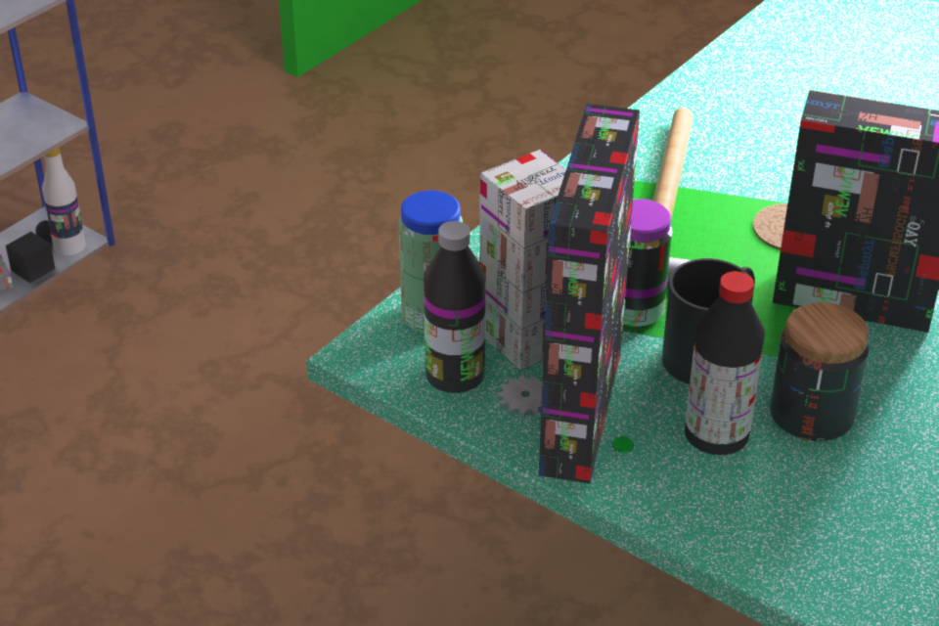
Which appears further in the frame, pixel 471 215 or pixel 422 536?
pixel 471 215

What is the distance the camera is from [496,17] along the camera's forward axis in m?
3.860

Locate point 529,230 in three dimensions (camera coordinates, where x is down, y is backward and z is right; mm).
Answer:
(-79, -1570, 57)

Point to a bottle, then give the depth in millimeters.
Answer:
[725,370], 1518 millimeters

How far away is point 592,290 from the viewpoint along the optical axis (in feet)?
4.622

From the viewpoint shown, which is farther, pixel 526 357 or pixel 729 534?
pixel 526 357

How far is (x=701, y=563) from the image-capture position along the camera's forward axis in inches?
58.25

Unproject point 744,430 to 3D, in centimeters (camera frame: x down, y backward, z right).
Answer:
(11.3, -157.8, 26.4)

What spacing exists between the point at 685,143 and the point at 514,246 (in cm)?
45.2

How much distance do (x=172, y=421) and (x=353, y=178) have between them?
768 mm

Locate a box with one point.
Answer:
(864, 210)

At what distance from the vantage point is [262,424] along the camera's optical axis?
9.142 ft

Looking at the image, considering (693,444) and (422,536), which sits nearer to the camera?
(693,444)

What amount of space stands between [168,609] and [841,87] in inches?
48.84

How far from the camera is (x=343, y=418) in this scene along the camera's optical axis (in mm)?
2800

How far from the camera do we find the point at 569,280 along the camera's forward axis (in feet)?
4.618

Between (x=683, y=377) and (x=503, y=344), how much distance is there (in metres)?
0.186

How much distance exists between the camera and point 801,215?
1.685 metres

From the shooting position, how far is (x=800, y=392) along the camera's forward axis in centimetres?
156.4
